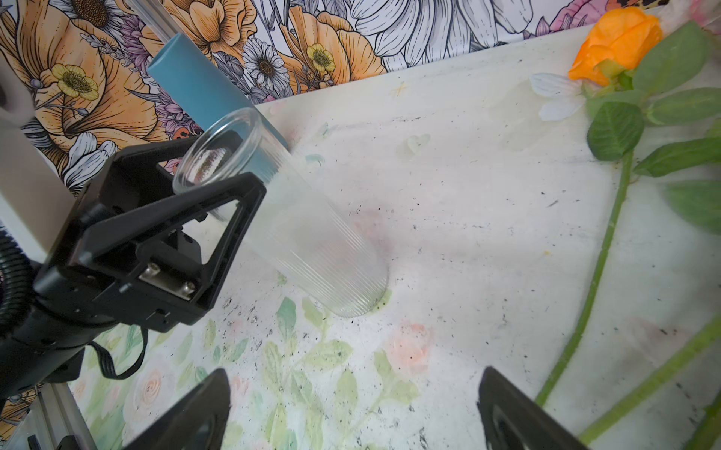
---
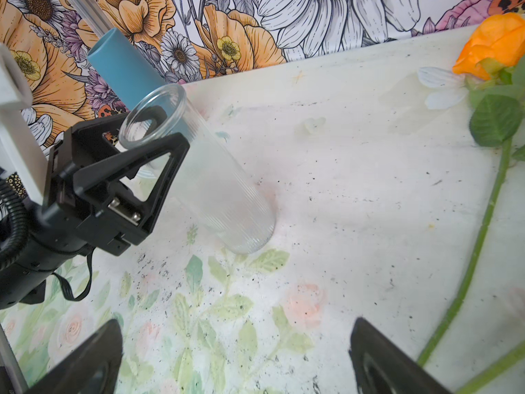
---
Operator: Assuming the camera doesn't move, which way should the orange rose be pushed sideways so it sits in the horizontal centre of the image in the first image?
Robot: left
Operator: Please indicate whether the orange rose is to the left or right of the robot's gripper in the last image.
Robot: right
